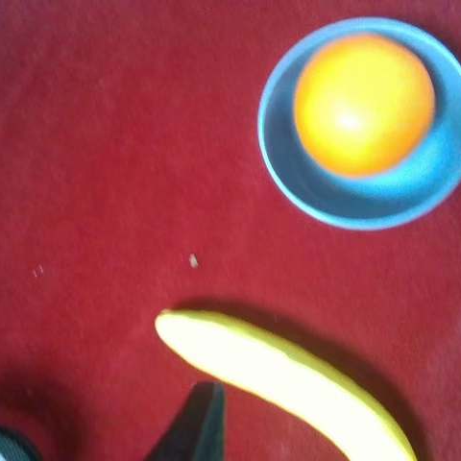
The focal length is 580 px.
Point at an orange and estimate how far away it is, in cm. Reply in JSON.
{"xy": [364, 104], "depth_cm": 32.6}
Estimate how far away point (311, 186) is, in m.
0.365
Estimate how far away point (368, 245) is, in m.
0.363
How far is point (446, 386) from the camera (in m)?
0.356
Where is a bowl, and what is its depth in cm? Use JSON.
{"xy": [358, 206], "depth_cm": 35.8}
